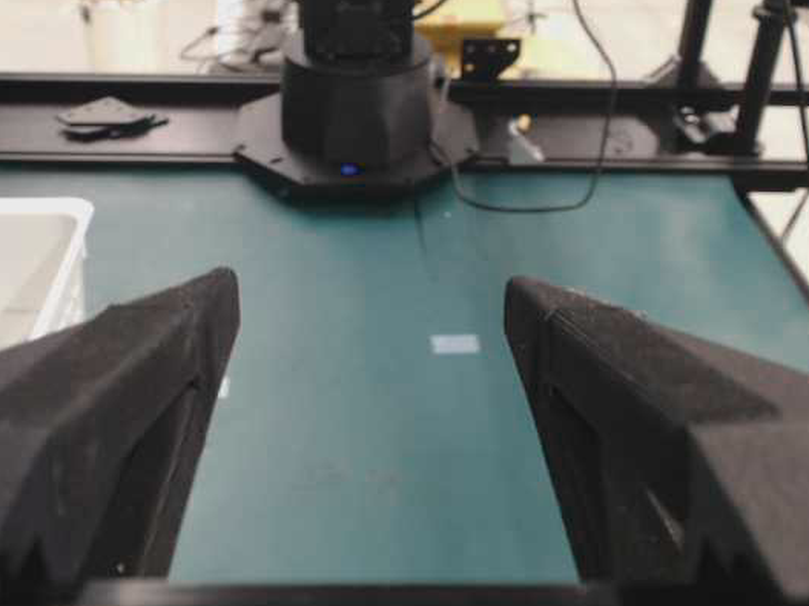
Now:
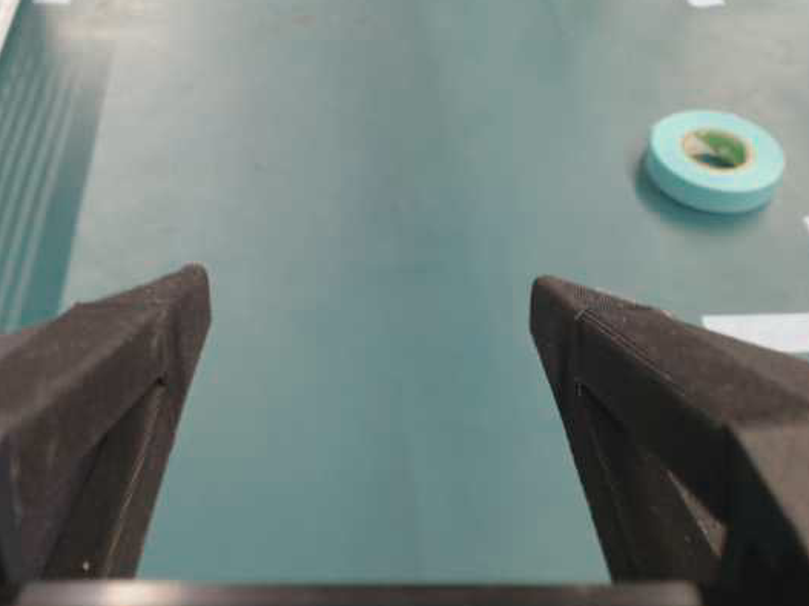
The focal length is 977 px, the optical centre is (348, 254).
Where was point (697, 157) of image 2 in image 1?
out of view
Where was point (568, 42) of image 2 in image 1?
hidden
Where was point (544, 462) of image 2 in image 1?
out of view
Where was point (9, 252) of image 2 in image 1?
out of view
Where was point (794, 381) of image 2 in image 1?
on the gripper
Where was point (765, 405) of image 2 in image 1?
on the gripper
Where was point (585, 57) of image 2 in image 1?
hidden
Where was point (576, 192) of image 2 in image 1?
out of view
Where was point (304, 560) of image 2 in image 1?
out of view
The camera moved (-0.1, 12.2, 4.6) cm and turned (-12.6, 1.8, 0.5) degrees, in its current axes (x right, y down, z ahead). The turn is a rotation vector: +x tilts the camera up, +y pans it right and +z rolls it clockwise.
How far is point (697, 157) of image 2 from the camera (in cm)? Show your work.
In image 1: out of view, so can't triangulate
Estimated depth ≈ 42.3 cm
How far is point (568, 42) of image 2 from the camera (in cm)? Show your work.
In image 1: hidden, so can't triangulate
Estimated depth ≈ 48.3 cm
